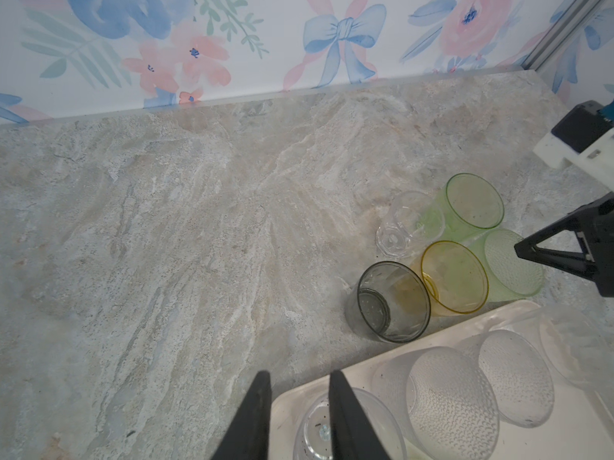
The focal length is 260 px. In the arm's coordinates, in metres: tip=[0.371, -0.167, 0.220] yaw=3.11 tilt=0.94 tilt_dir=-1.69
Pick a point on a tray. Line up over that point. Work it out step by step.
Tray: pixel (581, 433)
Where the gripper would land: (279, 378)
Offset right in the image ≈ 0.346 m
Offset up in the image ≈ -0.057 m
Image right, in the arm's axes = (cos(yaw), sin(yaw)) = (cos(3.11), sin(3.11)) = (-1.000, 0.032)
Image up, in the arm's axes = (-sin(yaw), cos(yaw)) = (-0.032, -1.000)
Move = offset right × image right + offset up × image up = 0.346 × (-1.000, 0.032) + (-0.057) × (-0.032, -1.000) = (-0.344, 0.068) m
Target = tip + move = (0.371, -0.167) + (-0.344, 0.068) = (0.027, -0.099) m
Length of the move = √((-0.344)² + 0.068²) = 0.351 m
Lined up to begin with (within 0.02 m)? 0.351 ≥ 0.02, so no
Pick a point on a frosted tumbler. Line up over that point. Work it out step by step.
Frosted tumbler: pixel (514, 275)
Where the gripper would land: (279, 378)
Offset right in the image ≈ 0.247 m
Offset up in the image ≈ 0.090 m
Image right, in the arm's axes = (cos(yaw), sin(yaw)) = (cos(3.11), sin(3.11)) = (-1.000, 0.032)
Image up, in the arm's axes = (-sin(yaw), cos(yaw)) = (-0.032, -1.000)
Move = offset right × image right + offset up × image up = 0.247 × (-1.000, 0.032) + 0.090 × (-0.032, -1.000) = (-0.250, -0.082) m
Target = tip + move = (0.371, -0.167) + (-0.250, -0.082) = (0.121, -0.249) m
Length of the move = √((-0.250)² + (-0.082)²) = 0.263 m
Lined up to begin with (within 0.02 m)? 0.263 ≥ 0.02, so no
